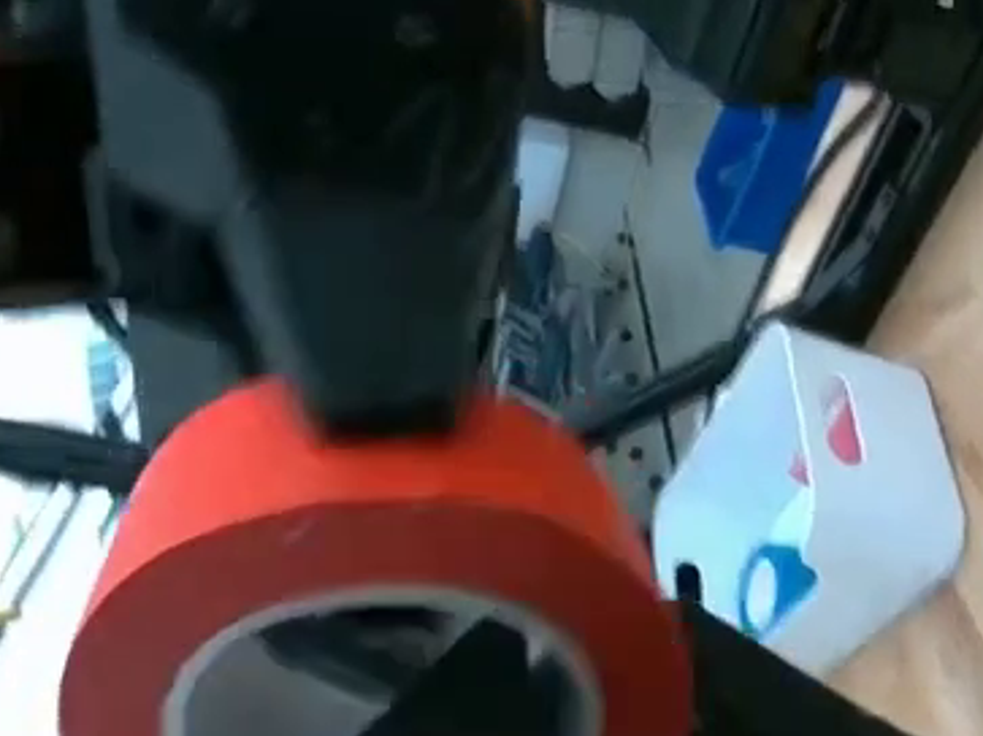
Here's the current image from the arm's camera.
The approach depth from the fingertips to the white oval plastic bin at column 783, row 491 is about 0.389 m.
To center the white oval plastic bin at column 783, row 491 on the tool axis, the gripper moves 0.156 m to the right and 0.129 m down.
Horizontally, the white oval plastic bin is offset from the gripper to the right.
